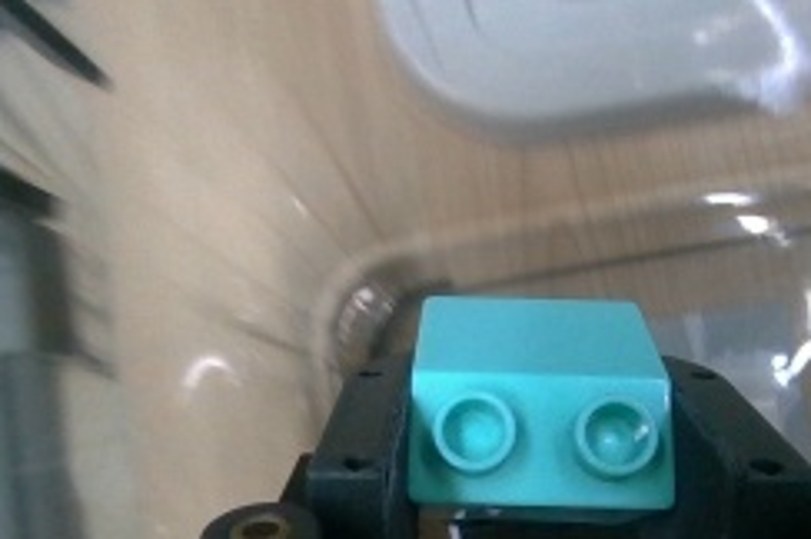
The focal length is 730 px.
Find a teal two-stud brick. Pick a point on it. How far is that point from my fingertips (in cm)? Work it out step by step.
Where the fingertips would meet: at (514, 423), depth ≈ 11.2 cm
Teal two-stud brick: at (540, 380), depth ≈ 9.8 cm
Ahead = object depth - fingertip depth = 9.8 - 11.2 = -1.4 cm
Right of the fingertips ≈ 0.2 cm
Down from the fingertips ≈ -0.7 cm
Straight-line distance = √(ahead² + right² + down²) = √((-1.4)² + 0.2² + (-0.7)²) = 1.6 cm
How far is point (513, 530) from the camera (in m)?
0.161
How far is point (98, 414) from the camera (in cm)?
19.6
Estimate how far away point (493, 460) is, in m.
0.096
